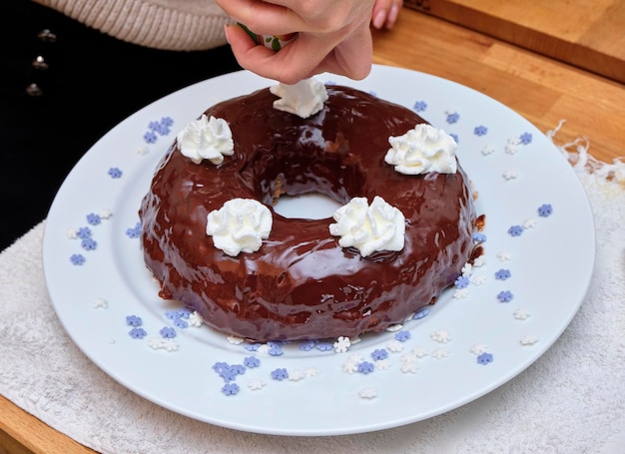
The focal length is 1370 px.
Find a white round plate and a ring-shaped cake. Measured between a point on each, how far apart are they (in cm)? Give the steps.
White round plate: at (318, 373), depth ≈ 76.2 cm
Ring-shaped cake: at (305, 246), depth ≈ 77.5 cm
Offset across the image ≈ 7.1 cm
Depth offset = 77.5 - 76.2 = 1.3 cm
Straight-line distance = √(offset across the image² + depth offset²) = √(7.1² + 1.3²) = 7.2 cm
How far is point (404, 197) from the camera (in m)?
0.801
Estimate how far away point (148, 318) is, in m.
0.799
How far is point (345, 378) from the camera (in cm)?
75.8
